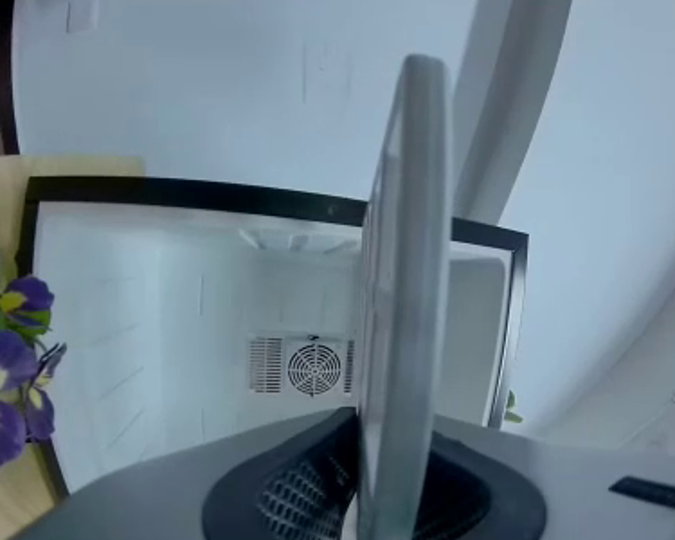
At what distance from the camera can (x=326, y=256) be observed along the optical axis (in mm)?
391

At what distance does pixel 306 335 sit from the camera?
397mm

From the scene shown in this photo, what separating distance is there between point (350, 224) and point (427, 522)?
0.583ft

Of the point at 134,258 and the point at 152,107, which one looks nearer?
the point at 134,258

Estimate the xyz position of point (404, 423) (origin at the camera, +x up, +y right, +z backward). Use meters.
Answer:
(-0.037, 0.016, -0.058)

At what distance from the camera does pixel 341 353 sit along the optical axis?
0.403 metres

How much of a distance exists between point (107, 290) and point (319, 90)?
54.1 centimetres

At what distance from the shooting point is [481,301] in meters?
0.249

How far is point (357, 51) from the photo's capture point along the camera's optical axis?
49.6cm

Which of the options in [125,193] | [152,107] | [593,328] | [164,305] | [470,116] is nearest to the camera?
[125,193]

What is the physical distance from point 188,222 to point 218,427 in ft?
1.137

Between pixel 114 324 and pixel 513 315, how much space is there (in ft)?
1.430

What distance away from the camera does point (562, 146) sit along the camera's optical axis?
19.52 inches

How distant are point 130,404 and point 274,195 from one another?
334 mm

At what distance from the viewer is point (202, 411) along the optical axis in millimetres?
367

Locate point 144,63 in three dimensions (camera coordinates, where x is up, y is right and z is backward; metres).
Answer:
(0.450, -0.427, -0.446)

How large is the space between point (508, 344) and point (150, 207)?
0.326 m

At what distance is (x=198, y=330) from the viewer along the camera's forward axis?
36.7cm

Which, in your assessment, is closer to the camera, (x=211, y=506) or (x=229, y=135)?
(x=211, y=506)

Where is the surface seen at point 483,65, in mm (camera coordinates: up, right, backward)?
(504, 345, -516)

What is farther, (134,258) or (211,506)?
(134,258)

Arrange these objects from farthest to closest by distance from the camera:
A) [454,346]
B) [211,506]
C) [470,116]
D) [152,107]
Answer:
[470,116]
[152,107]
[454,346]
[211,506]

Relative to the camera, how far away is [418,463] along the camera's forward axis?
5.7 cm
